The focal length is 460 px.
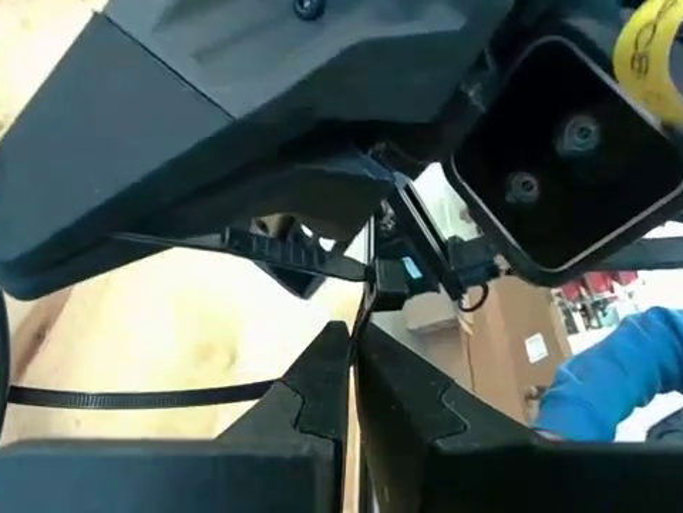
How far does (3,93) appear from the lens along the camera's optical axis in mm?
170

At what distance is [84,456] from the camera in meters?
0.03

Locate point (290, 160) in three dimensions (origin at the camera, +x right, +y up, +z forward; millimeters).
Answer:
(-10, 19, 93)

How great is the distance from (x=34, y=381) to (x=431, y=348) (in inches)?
107.12

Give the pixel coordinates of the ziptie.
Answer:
(131, 395)

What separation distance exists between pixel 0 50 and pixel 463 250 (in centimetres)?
60.6

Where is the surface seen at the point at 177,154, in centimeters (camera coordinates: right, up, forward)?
(-2.3, 1.4, 6.2)

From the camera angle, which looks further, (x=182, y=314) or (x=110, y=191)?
(x=182, y=314)

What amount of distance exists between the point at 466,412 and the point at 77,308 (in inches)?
6.27

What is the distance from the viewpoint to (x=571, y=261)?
0.12m

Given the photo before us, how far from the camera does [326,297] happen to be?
358mm

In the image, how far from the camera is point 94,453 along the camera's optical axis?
0.108ft

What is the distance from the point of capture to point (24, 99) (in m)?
0.18

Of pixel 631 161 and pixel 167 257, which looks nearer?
pixel 631 161

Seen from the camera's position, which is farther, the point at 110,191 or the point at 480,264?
the point at 480,264

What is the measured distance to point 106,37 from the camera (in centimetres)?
6.6

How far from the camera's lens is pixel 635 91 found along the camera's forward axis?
9.7 cm

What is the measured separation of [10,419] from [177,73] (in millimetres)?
133
